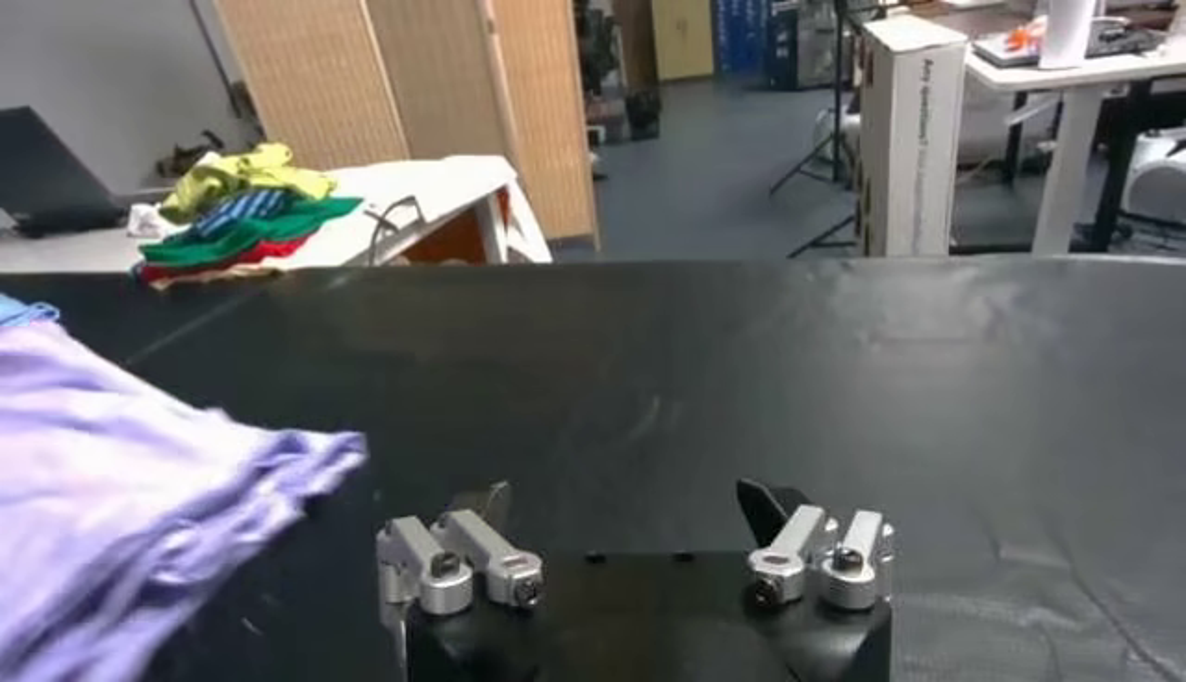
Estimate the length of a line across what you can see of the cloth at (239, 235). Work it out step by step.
Actual size ≈ 31.4 cm
Endpoints: (152, 262), (358, 200)
Apparent size = √((358 − 152)² + (262 − 200)²) = 215 px
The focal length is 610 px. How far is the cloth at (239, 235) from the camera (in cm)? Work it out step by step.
Depth = focal length × actual size / apparent size = 610 × 31.4 / 215 = 89.1 cm
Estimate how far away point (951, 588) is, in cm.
26.4
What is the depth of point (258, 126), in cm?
379.9
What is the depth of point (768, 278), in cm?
54.7
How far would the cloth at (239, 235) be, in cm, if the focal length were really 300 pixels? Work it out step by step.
Depth = focal length × actual size / apparent size = 300 × 31.4 / 215 = 43.8 cm
